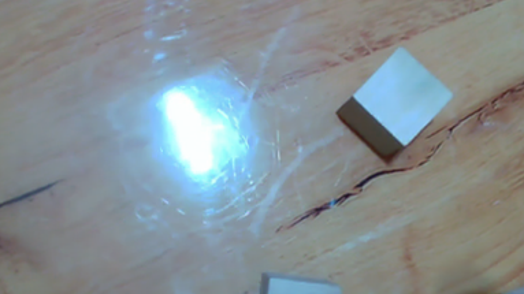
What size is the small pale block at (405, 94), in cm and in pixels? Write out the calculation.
True size ≈ 3.9 cm
Endpoints: (363, 137), (428, 71)
Size in the image = √((428 − 363)² + (137 − 71)²) = 93 px
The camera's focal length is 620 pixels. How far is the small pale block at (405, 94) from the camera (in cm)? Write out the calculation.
Depth = focal length × true size / size in the image = 620 × 3.9 / 93 = 26.0 cm
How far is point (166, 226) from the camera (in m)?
0.275
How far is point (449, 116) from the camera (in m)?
0.283
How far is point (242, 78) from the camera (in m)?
0.282
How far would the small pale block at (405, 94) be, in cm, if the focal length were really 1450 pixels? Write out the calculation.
Depth = focal length × true size / size in the image = 1450 × 3.9 / 93 = 60.8 cm
